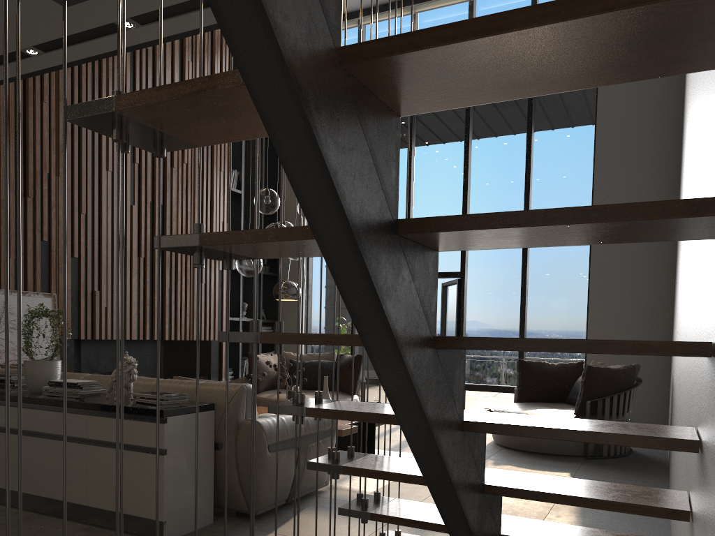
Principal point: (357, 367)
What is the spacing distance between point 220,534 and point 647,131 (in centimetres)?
697

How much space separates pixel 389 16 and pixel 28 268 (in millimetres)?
4725

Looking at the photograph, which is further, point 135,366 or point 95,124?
point 135,366

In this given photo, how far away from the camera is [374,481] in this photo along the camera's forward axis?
459 centimetres

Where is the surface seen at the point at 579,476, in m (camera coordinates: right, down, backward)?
(1.82, 0.89, -5.01)

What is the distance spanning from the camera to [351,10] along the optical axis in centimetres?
911

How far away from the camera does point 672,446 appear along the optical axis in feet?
4.61

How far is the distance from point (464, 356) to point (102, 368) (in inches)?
254

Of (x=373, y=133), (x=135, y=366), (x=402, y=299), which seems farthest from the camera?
(x=135, y=366)

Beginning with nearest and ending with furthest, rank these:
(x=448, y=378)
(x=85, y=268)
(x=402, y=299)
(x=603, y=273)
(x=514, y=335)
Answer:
(x=402, y=299) → (x=448, y=378) → (x=85, y=268) → (x=603, y=273) → (x=514, y=335)

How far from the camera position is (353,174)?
100 centimetres

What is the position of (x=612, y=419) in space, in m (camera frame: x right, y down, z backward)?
(2.45, 0.50, -5.89)

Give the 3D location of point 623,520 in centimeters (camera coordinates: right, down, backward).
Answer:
(164, 95, -378)

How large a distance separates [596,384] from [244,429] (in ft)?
12.1

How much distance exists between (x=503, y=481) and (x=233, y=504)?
6.97ft

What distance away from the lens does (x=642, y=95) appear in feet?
24.2

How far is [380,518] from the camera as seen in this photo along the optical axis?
2274 mm

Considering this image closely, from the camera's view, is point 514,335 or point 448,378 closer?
point 448,378

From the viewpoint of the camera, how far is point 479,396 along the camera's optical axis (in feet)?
28.4

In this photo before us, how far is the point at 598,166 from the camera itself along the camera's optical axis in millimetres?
7639

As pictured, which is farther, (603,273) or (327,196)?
(603,273)

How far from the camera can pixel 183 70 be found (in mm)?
7505

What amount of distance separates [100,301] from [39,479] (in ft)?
11.0
